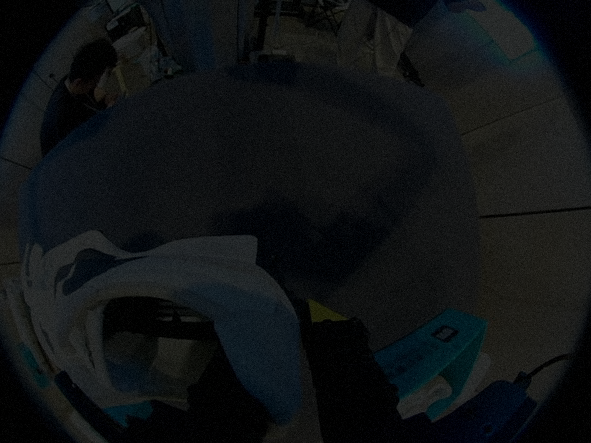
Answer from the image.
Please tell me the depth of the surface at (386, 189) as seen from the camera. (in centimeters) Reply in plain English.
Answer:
The depth is 33.6 centimeters.
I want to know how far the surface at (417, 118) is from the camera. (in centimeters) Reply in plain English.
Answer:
That's 37.3 centimeters.
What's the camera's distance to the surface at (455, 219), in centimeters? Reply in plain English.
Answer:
The depth is 38.4 centimeters.
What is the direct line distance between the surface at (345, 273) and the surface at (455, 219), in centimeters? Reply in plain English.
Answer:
Estimated: 36.1 centimeters.
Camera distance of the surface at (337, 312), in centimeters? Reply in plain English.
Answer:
Somewhere near 30.5 centimeters.
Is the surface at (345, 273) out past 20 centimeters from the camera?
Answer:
yes
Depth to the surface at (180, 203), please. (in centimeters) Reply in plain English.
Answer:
Approximately 26.5 centimeters.
